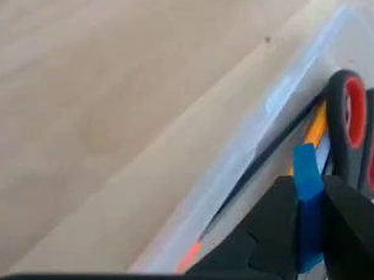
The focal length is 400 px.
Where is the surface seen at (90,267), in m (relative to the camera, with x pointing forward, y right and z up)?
(0.141, -0.030, -0.042)

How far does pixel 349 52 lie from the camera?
23.6cm

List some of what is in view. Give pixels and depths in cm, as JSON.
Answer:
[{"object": "blue eraser", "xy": [308, 205], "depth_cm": 9.0}]

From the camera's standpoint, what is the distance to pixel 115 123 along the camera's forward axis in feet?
0.514

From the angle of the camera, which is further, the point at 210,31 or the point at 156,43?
the point at 210,31

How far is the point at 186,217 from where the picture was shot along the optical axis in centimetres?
16.3

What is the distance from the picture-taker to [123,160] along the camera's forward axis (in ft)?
0.510

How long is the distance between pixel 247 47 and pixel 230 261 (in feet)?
0.534

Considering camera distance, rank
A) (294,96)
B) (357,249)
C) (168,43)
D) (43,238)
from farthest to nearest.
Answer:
(294,96), (168,43), (43,238), (357,249)

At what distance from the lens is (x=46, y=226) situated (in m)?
0.136

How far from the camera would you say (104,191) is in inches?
5.86

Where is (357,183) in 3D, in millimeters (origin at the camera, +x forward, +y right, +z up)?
(207, 93, -24)

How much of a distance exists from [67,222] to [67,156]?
0.022m

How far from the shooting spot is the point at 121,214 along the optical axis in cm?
15.1

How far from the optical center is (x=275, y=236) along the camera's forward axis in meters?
0.069

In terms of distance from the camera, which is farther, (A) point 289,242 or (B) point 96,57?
(B) point 96,57

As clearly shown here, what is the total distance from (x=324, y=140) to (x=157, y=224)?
0.101 metres

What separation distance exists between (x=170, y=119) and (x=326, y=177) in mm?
85
